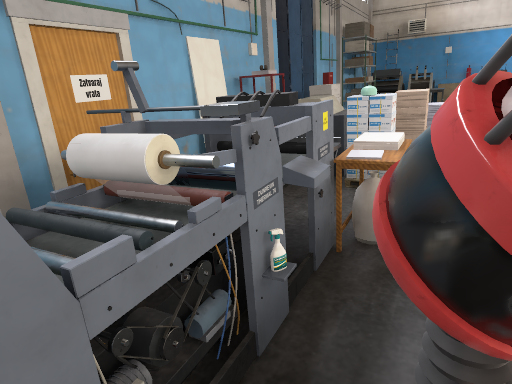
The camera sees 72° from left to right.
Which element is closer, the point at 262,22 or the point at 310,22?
the point at 262,22

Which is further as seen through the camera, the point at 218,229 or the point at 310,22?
the point at 310,22

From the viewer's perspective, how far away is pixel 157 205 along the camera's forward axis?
214.7 cm

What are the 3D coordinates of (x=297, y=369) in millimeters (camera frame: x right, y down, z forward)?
(250, 1068, 2104)

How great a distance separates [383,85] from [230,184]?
13.535 m

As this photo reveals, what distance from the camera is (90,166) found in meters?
1.792

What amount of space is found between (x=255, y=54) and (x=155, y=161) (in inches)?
198.05

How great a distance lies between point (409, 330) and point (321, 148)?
1.515 m

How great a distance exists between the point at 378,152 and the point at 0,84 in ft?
10.534

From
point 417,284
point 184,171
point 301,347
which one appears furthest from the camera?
point 301,347

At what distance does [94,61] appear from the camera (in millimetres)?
3479

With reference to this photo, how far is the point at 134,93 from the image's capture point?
226.3 centimetres

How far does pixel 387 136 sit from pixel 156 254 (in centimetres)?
300.0

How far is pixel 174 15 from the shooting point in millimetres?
4392

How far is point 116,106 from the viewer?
3.754 metres

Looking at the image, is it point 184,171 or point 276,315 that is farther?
point 276,315

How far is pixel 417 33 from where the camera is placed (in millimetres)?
13798

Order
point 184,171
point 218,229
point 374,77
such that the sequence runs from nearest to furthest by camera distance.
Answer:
point 218,229
point 184,171
point 374,77

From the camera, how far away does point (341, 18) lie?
34.383 ft

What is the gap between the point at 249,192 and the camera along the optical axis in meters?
1.903

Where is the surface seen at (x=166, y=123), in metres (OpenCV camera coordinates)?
(-0.616, -0.471, 2.407)

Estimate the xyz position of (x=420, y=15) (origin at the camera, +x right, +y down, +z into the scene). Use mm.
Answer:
(6417, -6885, 13644)

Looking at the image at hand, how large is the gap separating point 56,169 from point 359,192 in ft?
9.413
